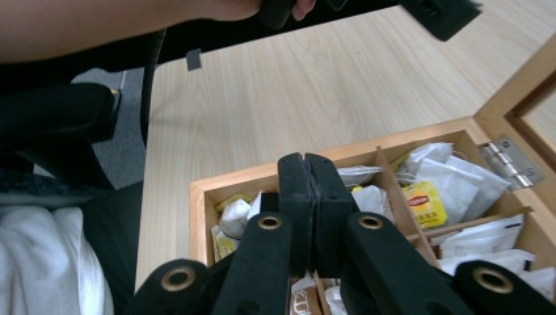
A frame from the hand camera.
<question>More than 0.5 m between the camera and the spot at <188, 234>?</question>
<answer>no</answer>
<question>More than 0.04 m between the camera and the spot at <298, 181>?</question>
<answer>yes</answer>
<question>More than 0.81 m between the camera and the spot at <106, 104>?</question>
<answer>no</answer>
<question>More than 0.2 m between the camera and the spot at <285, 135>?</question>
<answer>yes</answer>
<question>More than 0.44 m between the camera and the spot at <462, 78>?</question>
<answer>no</answer>
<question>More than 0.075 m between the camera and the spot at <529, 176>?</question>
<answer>yes</answer>
